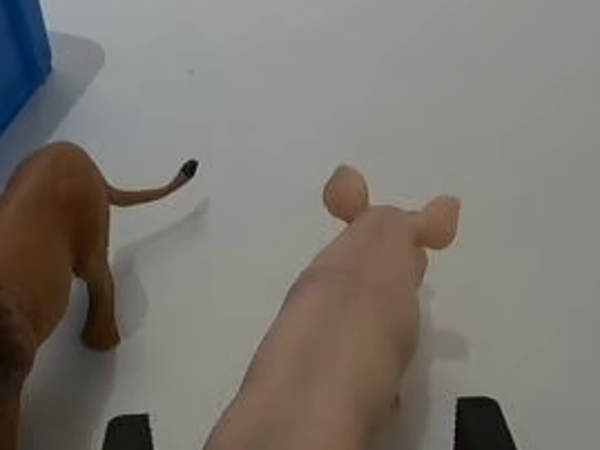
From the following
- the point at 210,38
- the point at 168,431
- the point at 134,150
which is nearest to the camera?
the point at 168,431

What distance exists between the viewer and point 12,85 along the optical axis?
10.86 inches

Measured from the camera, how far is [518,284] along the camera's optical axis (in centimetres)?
23.3

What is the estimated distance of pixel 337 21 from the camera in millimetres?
316

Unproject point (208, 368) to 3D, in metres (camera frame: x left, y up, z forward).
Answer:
(0.023, -0.035, 0.216)

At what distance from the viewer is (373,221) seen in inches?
7.62

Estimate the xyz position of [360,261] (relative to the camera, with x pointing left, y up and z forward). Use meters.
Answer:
(-0.012, -0.008, 0.182)

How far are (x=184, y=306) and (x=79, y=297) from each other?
0.091 feet

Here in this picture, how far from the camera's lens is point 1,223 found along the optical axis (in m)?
0.178

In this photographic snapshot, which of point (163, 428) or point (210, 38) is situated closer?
point (163, 428)

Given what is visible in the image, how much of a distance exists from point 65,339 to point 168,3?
0.504ft

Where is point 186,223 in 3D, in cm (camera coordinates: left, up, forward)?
(3.2, 0.0, 24.9)

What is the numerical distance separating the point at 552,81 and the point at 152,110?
13.1 centimetres

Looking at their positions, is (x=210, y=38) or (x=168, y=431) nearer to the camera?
(x=168, y=431)

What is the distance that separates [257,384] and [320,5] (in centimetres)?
18.9

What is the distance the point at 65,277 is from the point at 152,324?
1.64 inches

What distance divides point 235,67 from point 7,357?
16.1 cm

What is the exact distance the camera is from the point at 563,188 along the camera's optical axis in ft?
0.840

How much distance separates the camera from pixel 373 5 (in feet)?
1.056

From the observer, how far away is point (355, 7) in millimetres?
321

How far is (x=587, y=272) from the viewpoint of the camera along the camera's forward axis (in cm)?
23.5

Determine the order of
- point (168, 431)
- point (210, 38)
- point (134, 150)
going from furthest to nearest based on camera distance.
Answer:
point (210, 38) → point (134, 150) → point (168, 431)
